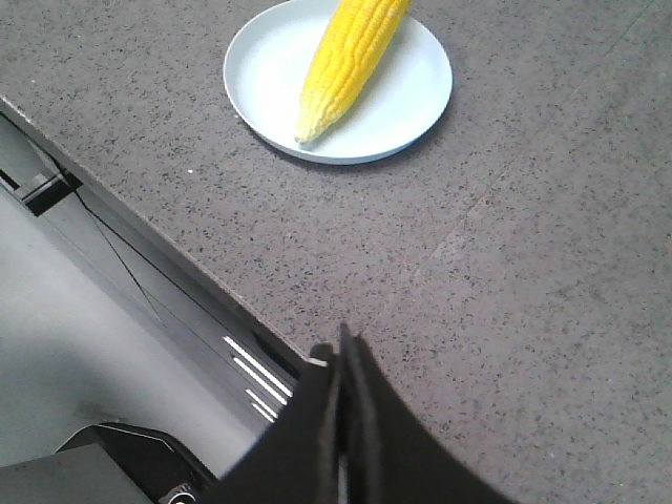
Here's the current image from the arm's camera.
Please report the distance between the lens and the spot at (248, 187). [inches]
Roughly 15.2 in from the viewpoint.
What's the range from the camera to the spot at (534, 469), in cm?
Estimated at 29.7 cm.
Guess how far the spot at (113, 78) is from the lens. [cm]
Estimated at 43.4 cm.
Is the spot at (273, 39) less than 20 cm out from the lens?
no
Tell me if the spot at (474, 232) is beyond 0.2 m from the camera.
yes
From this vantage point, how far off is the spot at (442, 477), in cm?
Depth: 6.6 cm.
